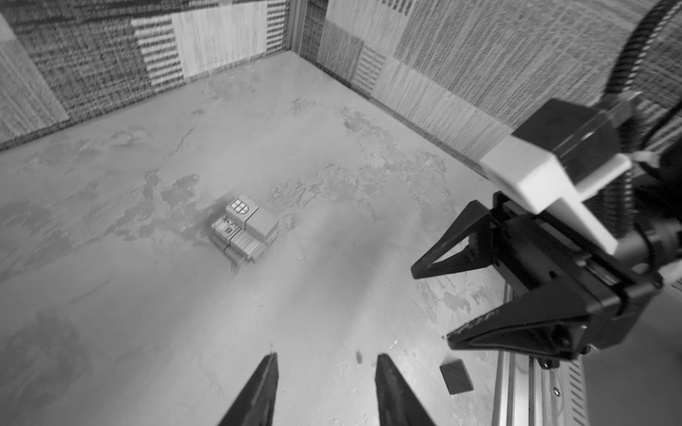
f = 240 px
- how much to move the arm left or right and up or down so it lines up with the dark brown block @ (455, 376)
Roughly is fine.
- right 168 millimeters, down 234 millimeters
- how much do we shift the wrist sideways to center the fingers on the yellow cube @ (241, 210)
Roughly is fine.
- left 103 millimeters
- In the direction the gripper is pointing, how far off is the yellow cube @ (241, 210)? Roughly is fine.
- 204 millimeters
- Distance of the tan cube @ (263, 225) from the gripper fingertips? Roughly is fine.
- 219 millimeters
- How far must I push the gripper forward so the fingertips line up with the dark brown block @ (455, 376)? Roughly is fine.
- 119 millimeters
